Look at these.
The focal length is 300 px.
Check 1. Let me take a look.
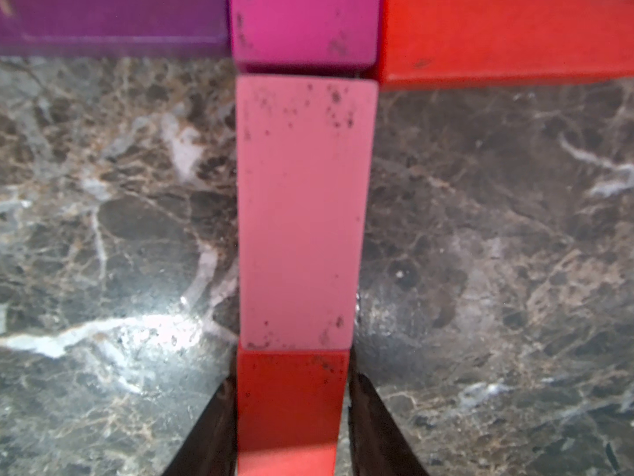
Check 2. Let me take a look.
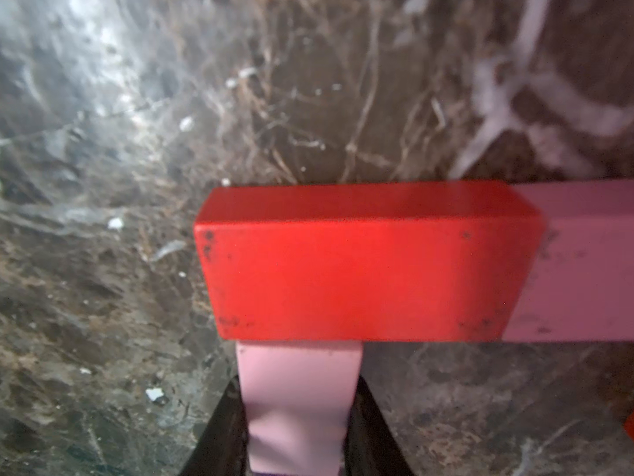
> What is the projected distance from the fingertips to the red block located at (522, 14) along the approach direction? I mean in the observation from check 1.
0.7 centimetres
